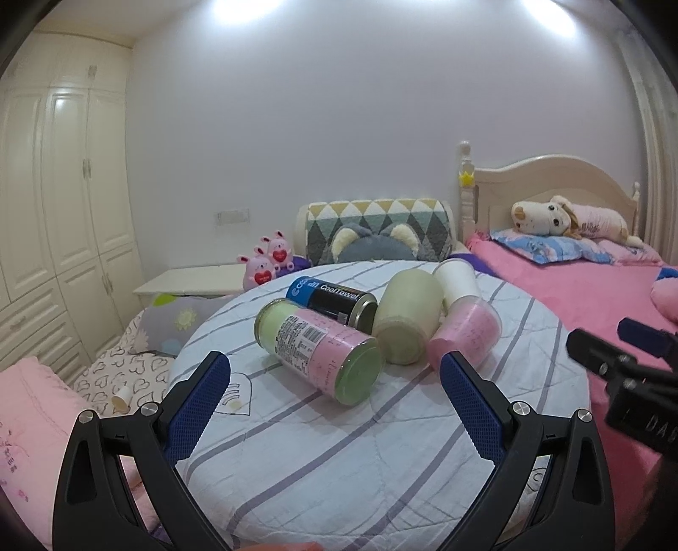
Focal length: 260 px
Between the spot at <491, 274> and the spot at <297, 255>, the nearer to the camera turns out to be the spot at <491, 274>.
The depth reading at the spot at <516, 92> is 87 centimeters.
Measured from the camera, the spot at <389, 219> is 112 centimeters away.
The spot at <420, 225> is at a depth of 109 centimeters.
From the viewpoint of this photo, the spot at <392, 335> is 25 centimeters away.
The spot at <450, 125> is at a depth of 104 centimeters.
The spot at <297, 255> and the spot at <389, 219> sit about 45 centimeters from each other.
